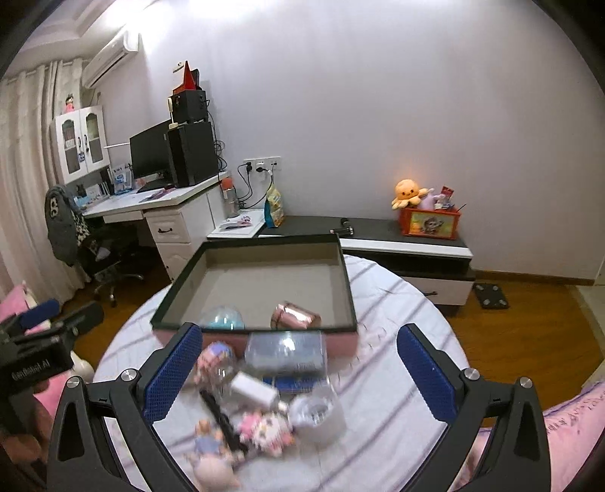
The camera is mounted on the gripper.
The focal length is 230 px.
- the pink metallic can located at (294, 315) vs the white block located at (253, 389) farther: The pink metallic can.
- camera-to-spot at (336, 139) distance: 118.7 centimetres.
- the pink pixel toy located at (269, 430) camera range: 18.2 centimetres.
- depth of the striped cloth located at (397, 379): 23.5 centimetres.
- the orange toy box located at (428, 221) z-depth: 109.1 centimetres.
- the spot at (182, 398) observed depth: 22.8 centimetres.
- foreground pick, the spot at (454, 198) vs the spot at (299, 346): The spot at (299, 346).
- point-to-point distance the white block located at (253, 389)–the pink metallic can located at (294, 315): 10.6 centimetres.
